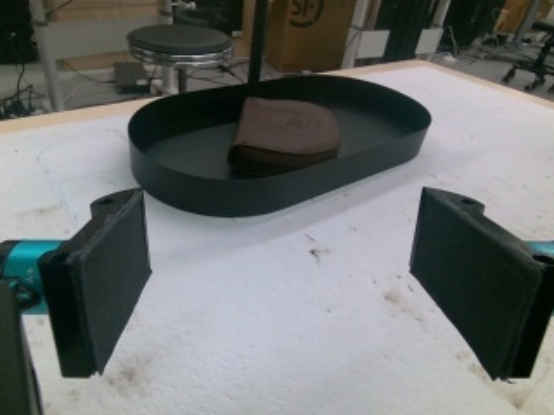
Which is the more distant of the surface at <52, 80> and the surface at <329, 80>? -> The surface at <52, 80>.
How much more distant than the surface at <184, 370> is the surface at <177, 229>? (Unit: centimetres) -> 7.4 centimeters.
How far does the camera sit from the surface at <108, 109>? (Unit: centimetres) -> 36.6 centimeters.
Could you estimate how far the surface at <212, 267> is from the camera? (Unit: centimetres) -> 21.4 centimeters.
